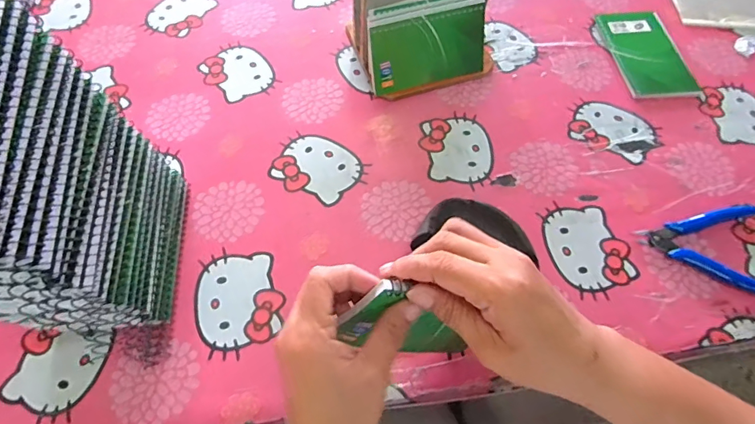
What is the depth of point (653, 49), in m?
0.539
